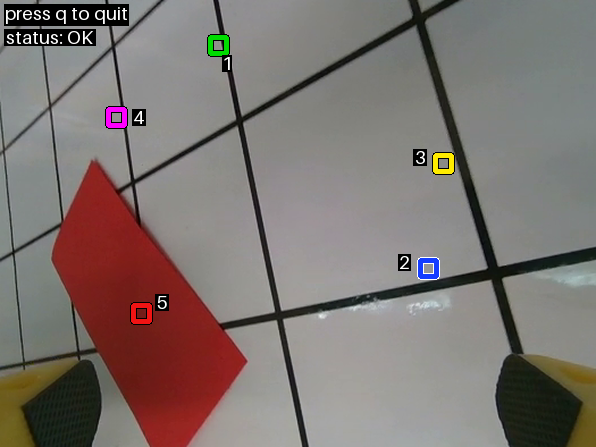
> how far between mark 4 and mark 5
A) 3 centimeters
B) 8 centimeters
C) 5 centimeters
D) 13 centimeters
D)
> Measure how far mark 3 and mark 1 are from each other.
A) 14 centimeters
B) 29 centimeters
A)
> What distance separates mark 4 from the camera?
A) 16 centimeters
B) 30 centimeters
B)
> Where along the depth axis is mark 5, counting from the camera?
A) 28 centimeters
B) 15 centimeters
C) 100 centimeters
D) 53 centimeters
A)
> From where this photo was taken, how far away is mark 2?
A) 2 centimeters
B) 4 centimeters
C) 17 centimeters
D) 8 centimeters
C)
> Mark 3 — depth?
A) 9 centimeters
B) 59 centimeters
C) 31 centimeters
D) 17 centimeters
D)
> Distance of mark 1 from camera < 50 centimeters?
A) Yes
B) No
A)
